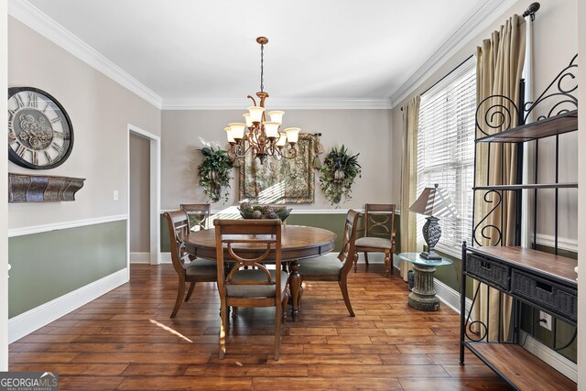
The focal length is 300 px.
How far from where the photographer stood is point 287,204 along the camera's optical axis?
4.80 meters

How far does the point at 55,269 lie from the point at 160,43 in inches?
93.8

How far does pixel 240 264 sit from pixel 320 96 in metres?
3.35

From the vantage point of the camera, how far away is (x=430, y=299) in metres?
2.89

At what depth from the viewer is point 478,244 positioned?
2.18 metres

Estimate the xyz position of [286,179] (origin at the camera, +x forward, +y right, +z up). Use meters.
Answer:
(4.78, -0.11, 0.27)

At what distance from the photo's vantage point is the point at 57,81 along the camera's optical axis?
272 cm

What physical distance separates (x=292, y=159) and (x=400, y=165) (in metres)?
1.65

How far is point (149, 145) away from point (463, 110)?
4.47 meters

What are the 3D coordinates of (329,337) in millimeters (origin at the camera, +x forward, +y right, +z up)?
(2344, 287, -1124)

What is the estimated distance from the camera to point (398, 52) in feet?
10.5

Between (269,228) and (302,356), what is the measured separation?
96 cm

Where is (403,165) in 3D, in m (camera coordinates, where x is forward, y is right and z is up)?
(4.11, 1.53, 0.42)

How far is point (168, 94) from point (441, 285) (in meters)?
4.57

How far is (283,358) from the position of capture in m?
2.06

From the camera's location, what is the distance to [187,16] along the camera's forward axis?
2516mm

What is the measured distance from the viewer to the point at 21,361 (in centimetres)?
203

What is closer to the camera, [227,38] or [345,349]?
[345,349]

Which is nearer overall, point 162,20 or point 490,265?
point 490,265

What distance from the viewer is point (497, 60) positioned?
219 cm

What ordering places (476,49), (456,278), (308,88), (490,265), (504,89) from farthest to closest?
(308,88), (456,278), (476,49), (504,89), (490,265)

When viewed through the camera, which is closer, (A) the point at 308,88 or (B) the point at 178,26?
(B) the point at 178,26

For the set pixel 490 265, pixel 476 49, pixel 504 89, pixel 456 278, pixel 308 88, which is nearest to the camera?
pixel 490 265
